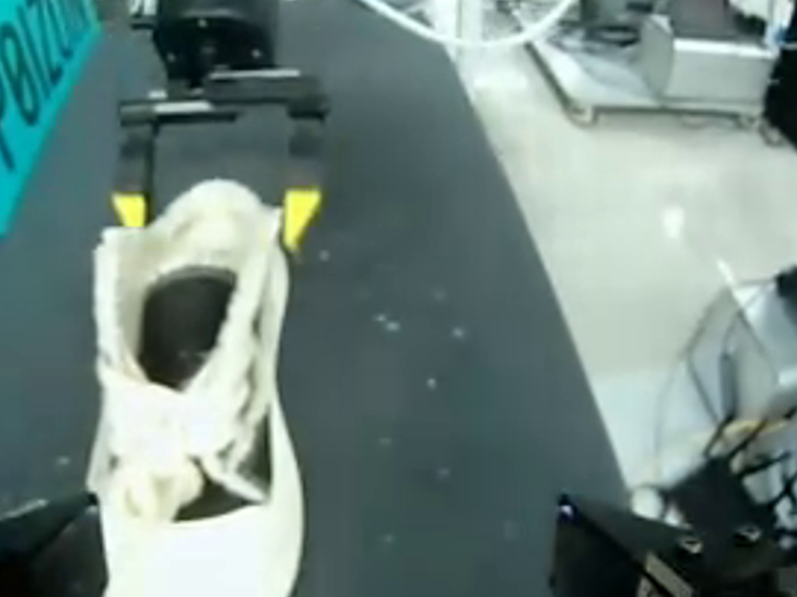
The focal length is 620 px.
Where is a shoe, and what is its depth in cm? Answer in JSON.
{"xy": [195, 422], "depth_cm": 23.3}
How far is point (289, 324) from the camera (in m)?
0.36
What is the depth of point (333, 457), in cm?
30.2
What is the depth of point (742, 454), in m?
0.85
